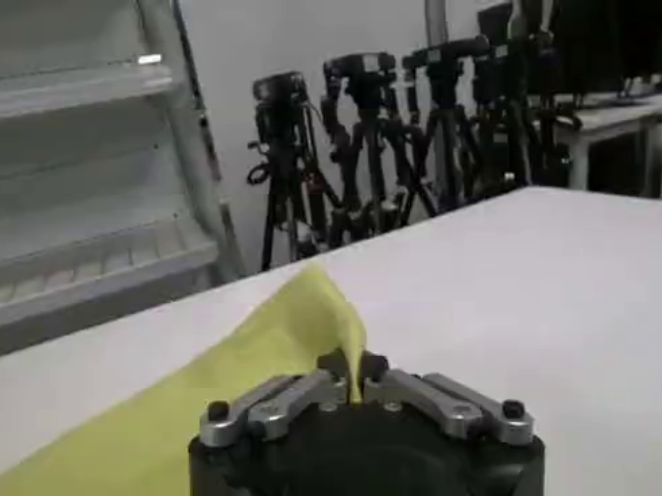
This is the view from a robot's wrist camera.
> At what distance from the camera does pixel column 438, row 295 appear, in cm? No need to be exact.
43
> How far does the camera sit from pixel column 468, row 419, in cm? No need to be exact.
13
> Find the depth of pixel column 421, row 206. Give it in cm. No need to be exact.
147
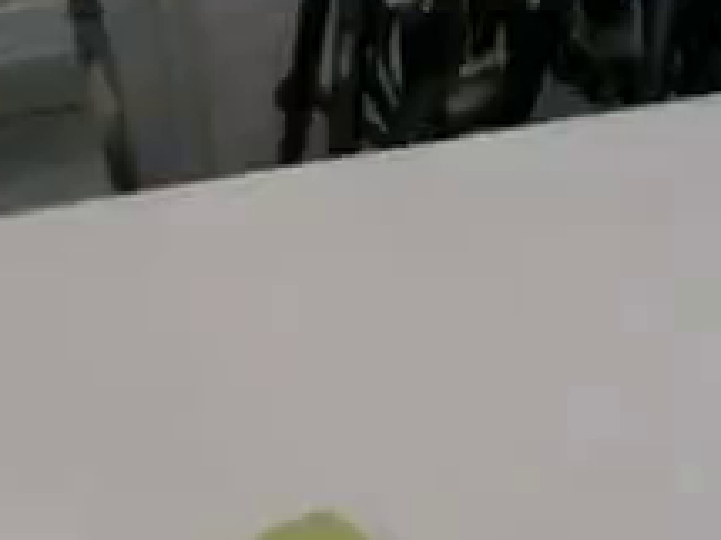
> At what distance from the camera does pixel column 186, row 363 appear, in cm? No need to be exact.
30
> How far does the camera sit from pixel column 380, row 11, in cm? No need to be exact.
90
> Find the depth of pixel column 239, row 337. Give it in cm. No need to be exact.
31
